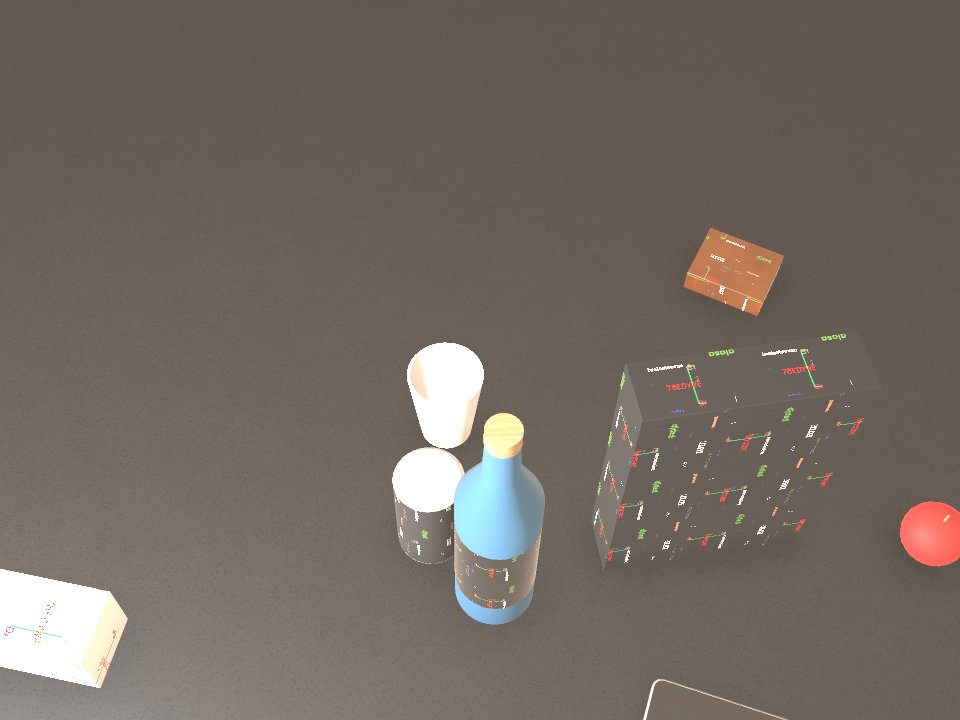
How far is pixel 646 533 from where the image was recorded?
1.05m

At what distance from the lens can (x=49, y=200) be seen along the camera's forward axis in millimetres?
1370

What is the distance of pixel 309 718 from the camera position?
1031mm

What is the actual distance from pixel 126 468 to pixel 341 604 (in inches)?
10.73

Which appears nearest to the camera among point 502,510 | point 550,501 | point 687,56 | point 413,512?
point 502,510

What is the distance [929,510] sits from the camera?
1.10 m

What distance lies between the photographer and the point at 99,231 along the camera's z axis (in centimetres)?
134.5

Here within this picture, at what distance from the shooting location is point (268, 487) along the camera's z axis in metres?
1.16

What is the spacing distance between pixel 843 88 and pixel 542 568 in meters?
0.80

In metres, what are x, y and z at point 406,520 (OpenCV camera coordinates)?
(-0.068, 0.148, 1.048)

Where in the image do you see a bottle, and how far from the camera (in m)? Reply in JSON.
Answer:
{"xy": [497, 527], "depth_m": 0.920}

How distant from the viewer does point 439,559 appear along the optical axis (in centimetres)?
110.6

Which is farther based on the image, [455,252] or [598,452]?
[455,252]

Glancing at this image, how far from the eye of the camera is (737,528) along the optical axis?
1.08m

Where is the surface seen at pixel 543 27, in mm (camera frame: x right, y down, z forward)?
(87, -454, 1555)

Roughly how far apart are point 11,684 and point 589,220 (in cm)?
79.5

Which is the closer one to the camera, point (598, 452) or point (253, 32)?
point (598, 452)

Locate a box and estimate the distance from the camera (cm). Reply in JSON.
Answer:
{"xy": [733, 271], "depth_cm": 128.9}

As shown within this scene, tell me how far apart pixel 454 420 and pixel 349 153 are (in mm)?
452
